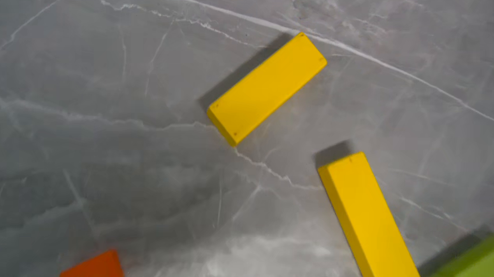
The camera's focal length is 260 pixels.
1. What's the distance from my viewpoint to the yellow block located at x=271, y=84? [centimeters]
Close to 18.1 centimeters.
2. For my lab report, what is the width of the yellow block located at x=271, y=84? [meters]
That'd be about 0.030 meters.
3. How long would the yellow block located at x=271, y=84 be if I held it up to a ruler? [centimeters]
close to 9.3 centimeters
